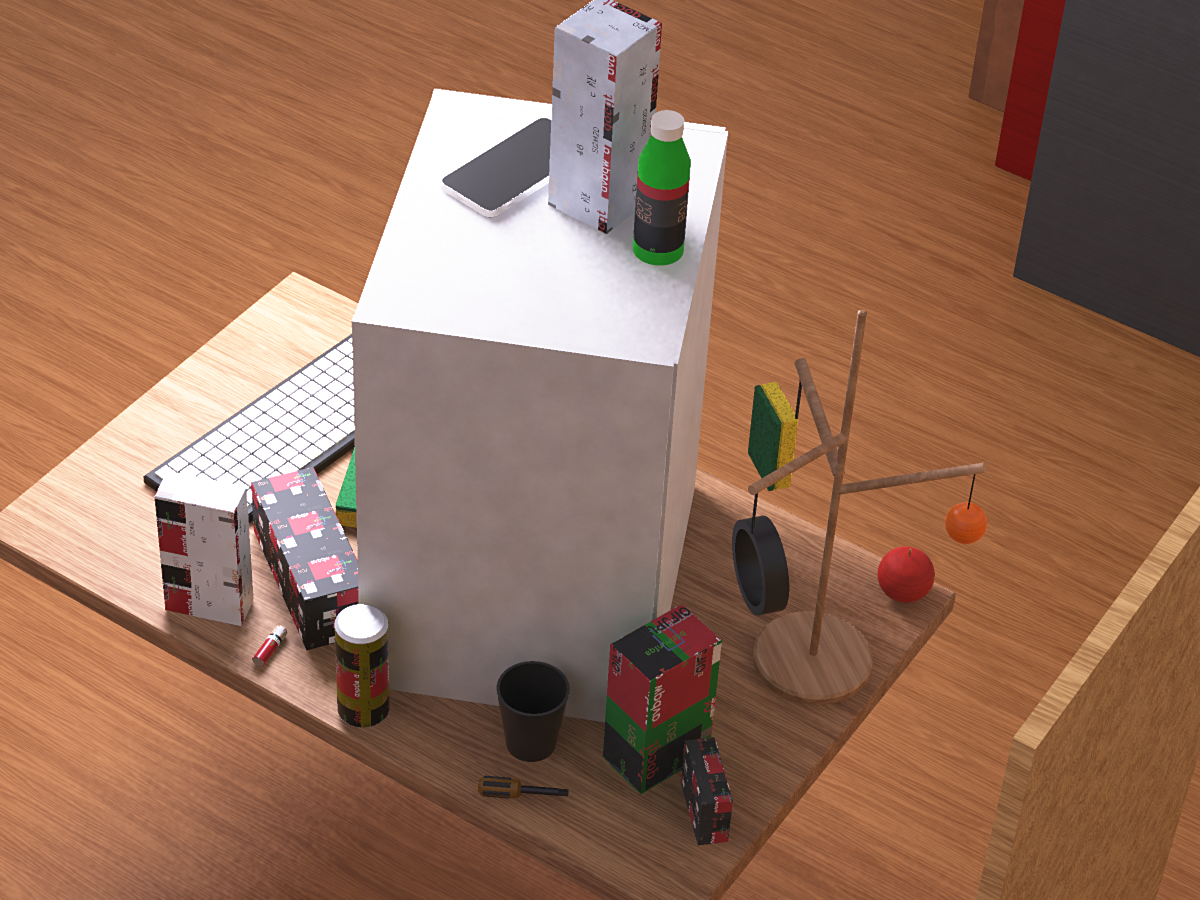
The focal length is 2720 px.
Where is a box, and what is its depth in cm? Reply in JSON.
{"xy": [601, 110], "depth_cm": 248.0}
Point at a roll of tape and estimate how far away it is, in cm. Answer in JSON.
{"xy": [760, 565], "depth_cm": 257.1}
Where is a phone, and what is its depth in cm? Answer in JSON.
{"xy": [504, 171], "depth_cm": 262.0}
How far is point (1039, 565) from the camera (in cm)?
388.2
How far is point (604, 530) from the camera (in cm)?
259.1
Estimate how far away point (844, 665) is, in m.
2.83
